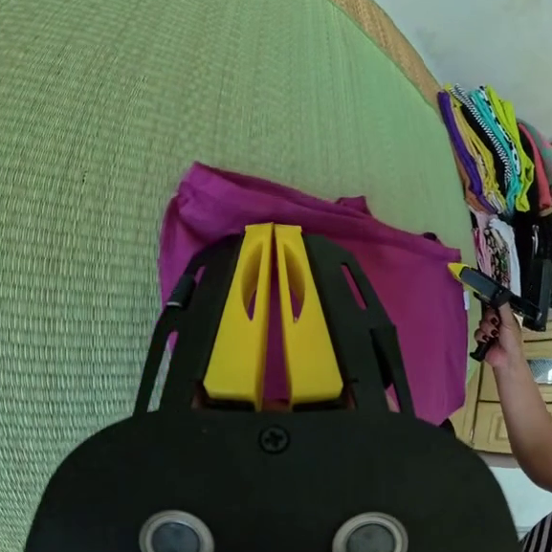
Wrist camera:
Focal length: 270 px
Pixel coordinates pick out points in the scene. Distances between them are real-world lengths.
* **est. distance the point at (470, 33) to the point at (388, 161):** 863 millimeters.
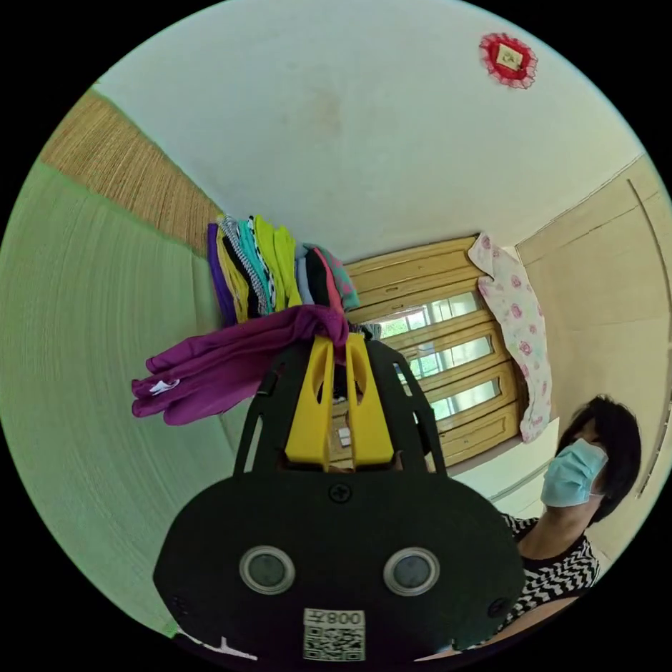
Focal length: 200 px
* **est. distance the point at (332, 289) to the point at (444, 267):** 1057 millimeters.
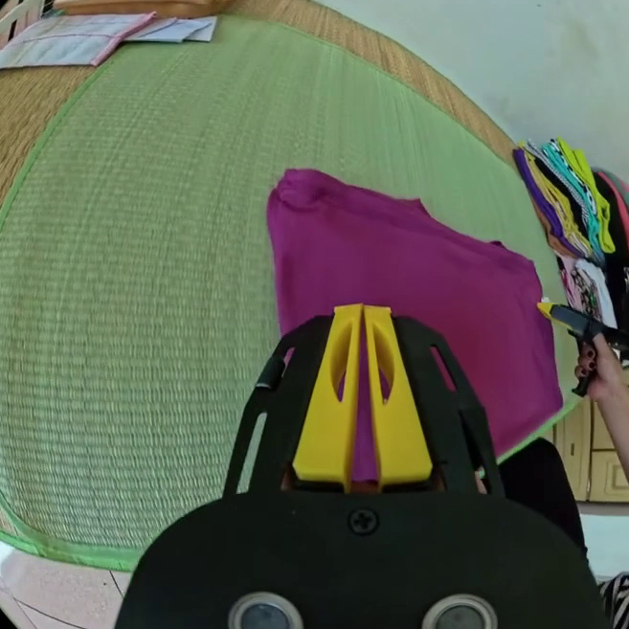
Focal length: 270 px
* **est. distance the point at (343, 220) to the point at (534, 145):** 1009 millimeters.
